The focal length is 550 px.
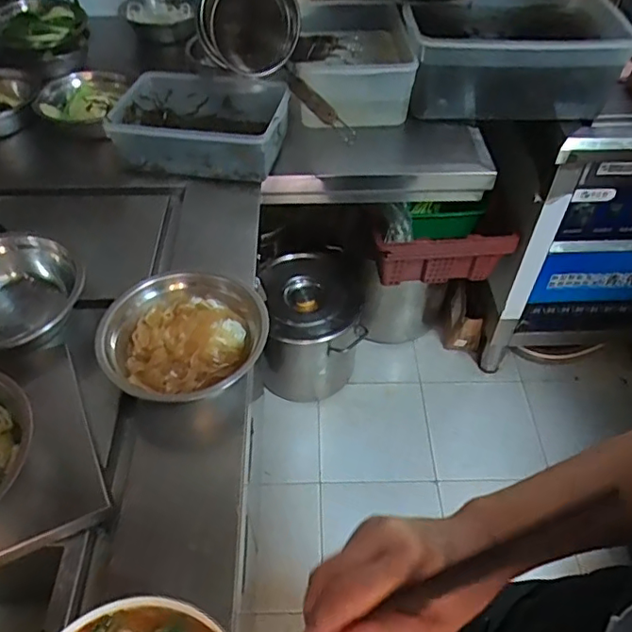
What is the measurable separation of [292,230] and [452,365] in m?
0.640

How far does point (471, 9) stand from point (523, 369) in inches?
38.71

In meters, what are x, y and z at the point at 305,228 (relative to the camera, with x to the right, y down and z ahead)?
(-0.028, -0.225, 1.423)

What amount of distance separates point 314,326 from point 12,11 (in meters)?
0.892

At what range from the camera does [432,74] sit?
0.962 m

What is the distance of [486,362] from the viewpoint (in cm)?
165.7

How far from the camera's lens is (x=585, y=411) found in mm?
1676

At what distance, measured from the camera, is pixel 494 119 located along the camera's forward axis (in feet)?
3.482

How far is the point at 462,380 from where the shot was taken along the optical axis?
1643mm

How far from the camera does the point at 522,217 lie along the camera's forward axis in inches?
47.55

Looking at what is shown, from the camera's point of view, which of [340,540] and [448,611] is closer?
[448,611]

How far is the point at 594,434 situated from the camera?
67.03 inches

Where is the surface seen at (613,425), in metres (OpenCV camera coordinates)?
(0.939, 0.347, 1.741)

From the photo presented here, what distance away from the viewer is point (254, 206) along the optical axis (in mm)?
914

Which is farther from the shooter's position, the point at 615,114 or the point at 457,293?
the point at 457,293

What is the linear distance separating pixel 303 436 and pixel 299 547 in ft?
0.941

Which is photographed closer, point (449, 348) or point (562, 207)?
point (562, 207)

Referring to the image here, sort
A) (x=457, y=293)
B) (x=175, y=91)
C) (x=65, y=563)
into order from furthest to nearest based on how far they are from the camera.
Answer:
1. (x=457, y=293)
2. (x=175, y=91)
3. (x=65, y=563)

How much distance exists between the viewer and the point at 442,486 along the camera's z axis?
1.418m

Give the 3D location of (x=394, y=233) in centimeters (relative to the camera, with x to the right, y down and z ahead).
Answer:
(18.4, -19.3, 128.9)

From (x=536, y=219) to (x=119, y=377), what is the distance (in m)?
0.967

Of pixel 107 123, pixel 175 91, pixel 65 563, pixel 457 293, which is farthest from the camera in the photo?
pixel 457 293

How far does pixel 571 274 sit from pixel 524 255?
0.465ft
